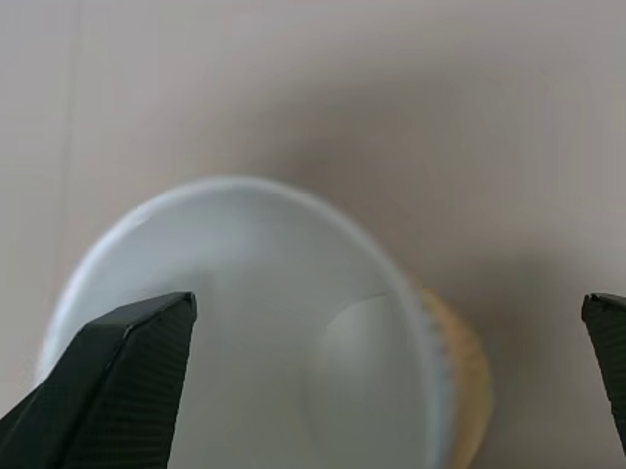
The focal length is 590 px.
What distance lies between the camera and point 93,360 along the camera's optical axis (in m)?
0.069

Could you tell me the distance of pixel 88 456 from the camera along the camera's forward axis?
0.202 ft

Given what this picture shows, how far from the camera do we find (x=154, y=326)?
0.268 feet

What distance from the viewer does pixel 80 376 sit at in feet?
0.219

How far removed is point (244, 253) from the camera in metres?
0.113

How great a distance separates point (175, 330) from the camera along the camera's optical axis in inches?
3.61

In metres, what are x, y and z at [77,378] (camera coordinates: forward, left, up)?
(0.067, 0.027, -0.017)

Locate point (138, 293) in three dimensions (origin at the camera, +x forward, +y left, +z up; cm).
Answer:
(11.0, 3.3, -1.1)

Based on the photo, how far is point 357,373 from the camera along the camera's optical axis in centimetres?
14.1

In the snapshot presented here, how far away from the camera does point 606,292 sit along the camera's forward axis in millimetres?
133

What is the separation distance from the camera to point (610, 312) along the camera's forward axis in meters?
0.094

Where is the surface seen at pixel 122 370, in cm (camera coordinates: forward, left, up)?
(7.0, 2.3, -1.6)

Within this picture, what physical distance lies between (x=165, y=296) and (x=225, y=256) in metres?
0.020
